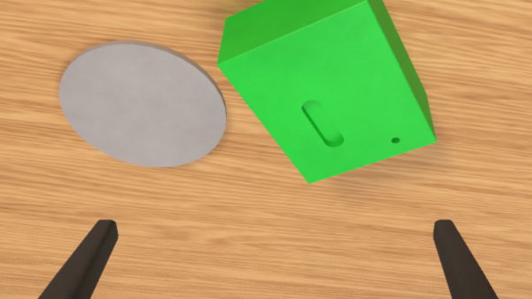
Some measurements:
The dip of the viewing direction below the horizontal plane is 44°.
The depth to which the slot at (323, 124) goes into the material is 4 mm.
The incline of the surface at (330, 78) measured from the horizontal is 0°.
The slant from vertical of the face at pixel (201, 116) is 90°.
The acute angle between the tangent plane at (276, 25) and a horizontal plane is 90°.
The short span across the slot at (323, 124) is 11 mm.
